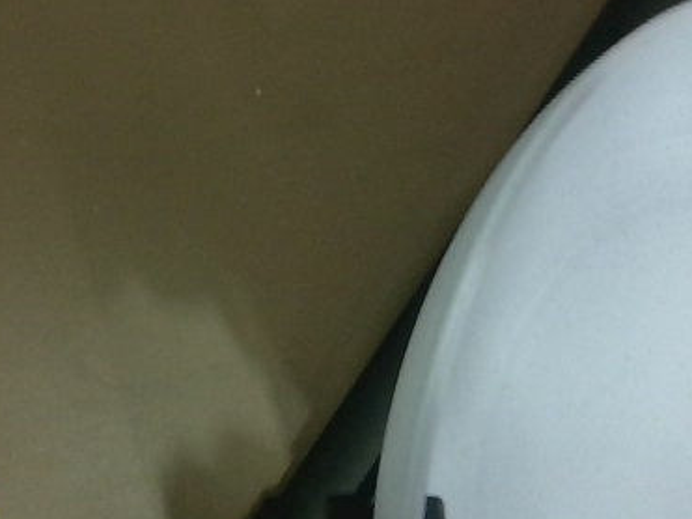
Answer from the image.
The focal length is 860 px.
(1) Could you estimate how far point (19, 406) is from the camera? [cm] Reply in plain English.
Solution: About 18 cm from the camera.
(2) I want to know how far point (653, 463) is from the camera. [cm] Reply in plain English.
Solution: Close to 20 cm.
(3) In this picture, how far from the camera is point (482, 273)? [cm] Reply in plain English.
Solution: It's about 16 cm away.
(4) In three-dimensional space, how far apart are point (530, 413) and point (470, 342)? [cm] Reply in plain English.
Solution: Around 3 cm, point to point.
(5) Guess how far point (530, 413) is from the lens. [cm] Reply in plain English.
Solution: Roughly 18 cm from the viewpoint.
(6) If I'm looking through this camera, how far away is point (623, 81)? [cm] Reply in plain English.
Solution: The depth is 17 cm.
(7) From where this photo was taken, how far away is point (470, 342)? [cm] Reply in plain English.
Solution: The camera is 17 cm from point (470, 342).
